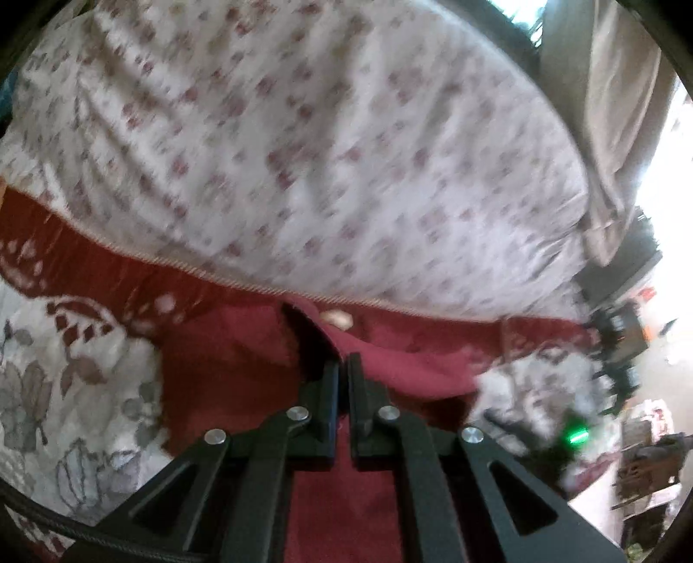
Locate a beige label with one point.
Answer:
(338,319)

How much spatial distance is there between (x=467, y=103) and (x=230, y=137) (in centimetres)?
37.5

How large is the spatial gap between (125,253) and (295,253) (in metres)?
0.269

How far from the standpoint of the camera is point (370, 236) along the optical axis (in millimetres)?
398

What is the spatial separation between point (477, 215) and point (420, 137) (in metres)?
0.206

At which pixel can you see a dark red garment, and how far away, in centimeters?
(243, 368), 26.4 centimeters

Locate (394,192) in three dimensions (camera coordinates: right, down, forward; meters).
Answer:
(0.079, -0.151, 0.383)

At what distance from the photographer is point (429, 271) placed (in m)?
0.458

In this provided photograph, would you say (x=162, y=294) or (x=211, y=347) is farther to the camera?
(x=162, y=294)

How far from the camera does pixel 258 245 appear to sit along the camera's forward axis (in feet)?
1.170

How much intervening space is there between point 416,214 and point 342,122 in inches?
7.43

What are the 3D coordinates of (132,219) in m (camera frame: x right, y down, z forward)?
(-0.299, -0.101, 0.280)

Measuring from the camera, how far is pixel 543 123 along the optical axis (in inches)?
14.16

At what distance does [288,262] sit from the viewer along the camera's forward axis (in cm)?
38.2

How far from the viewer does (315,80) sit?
27.4 cm

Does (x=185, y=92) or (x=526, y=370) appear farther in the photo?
(x=526, y=370)

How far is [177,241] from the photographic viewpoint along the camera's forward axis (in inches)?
12.57

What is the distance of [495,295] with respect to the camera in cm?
54.1

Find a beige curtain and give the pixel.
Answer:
(607, 108)

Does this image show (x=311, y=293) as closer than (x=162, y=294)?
No
